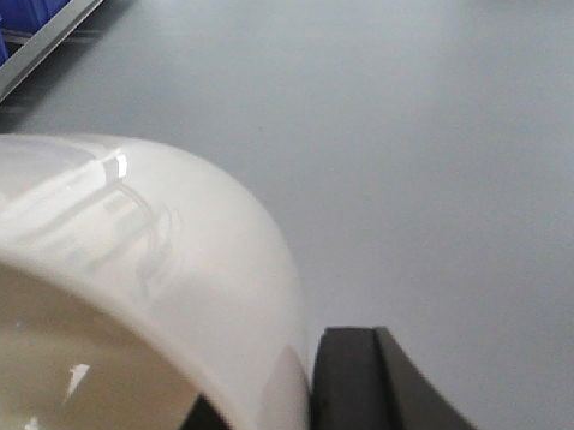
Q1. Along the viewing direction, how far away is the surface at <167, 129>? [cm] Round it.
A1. I'd estimate 195 cm.

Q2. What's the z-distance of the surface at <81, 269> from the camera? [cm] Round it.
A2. Looks like 8 cm.

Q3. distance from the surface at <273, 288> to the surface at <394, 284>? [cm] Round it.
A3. Straight line: 128 cm.

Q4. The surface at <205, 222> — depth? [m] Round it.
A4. 0.11 m or so.

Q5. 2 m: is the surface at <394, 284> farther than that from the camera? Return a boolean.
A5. False

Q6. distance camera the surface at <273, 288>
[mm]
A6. Around 109 mm.

